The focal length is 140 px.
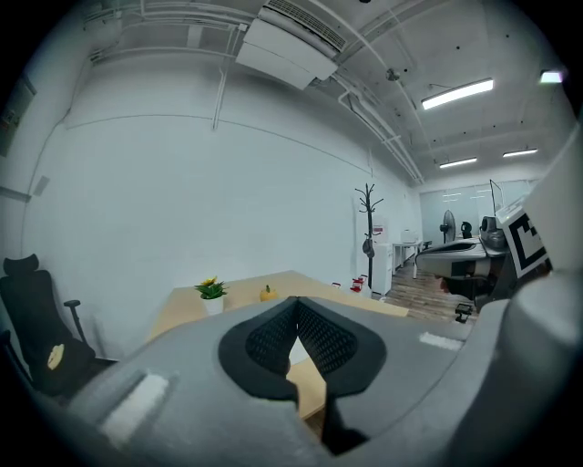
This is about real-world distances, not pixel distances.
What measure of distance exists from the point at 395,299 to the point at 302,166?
7.256 ft

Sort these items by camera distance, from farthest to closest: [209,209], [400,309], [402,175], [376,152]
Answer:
1. [402,175]
2. [376,152]
3. [209,209]
4. [400,309]

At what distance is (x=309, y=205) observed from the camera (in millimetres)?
1377

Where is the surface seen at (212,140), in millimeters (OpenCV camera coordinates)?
(-653, -725, 897)

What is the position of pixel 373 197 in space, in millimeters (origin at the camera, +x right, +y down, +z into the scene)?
(1378, -557, 2137)

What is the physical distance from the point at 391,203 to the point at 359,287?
7.389ft

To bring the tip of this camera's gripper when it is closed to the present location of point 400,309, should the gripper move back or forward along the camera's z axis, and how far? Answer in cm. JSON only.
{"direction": "forward", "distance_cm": 35.1}

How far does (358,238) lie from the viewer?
1.834 meters

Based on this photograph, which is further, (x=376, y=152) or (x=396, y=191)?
(x=396, y=191)

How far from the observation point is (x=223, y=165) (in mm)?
952

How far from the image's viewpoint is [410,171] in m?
2.678

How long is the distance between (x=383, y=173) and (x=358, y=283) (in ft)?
7.684

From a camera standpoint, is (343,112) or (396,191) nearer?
(343,112)

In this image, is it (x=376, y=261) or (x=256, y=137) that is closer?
(x=256, y=137)

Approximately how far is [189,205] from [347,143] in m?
2.173

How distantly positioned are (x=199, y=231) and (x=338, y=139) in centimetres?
203.0

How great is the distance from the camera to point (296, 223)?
1292 mm

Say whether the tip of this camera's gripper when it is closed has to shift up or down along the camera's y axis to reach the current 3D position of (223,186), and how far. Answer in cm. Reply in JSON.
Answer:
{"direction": "up", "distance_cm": 38.4}

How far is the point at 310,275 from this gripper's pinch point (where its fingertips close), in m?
1.341

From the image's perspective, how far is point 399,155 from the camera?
2193 millimetres

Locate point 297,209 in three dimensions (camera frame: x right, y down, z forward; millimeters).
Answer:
(35, -197, 1302)

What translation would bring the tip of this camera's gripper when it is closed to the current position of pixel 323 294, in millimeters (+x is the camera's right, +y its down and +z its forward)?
(164, 314, 623)

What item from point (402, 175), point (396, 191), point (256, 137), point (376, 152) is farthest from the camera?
point (402, 175)

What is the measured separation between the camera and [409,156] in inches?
86.79

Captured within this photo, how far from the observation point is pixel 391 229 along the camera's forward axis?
2521 millimetres

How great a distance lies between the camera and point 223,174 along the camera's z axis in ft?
3.129

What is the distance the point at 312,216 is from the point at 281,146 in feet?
2.538
